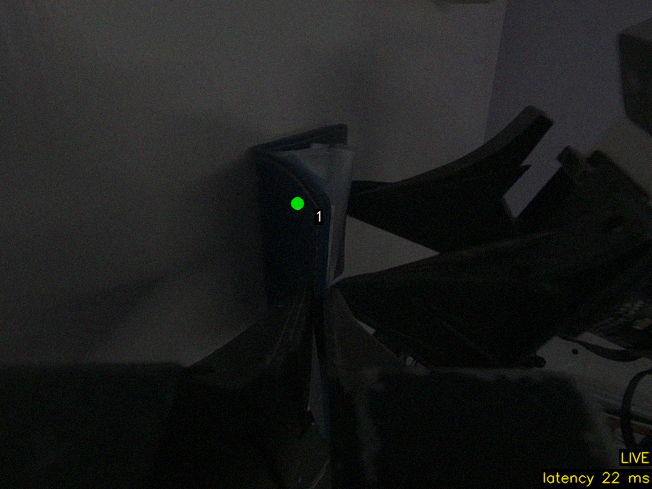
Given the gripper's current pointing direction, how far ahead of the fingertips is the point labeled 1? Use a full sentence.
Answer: Moving straight along its axis, the tool tip reaches the level of the point labeled 1 after 1.5in.
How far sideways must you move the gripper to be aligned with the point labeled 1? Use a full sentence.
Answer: Centering the tool tip on the point labeled 1 calls for a sideways translation of 0.4in to the left.
